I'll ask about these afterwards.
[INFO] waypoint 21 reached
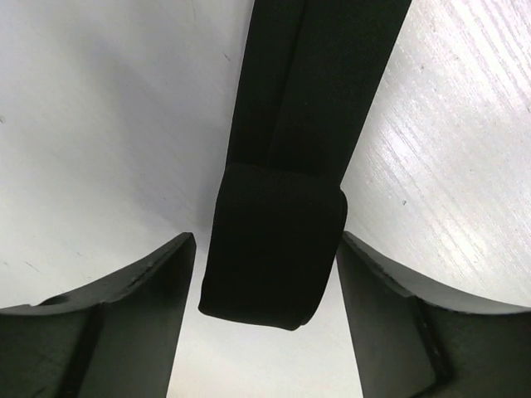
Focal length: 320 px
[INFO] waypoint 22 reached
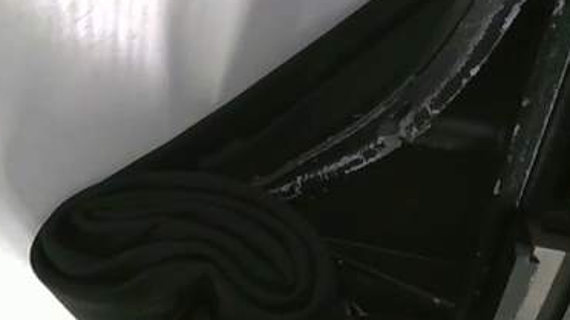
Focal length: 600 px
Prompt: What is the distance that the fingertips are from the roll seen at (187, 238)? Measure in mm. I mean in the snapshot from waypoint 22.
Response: ~27 mm

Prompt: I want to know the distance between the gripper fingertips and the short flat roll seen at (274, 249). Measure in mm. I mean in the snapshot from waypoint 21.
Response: ~40 mm

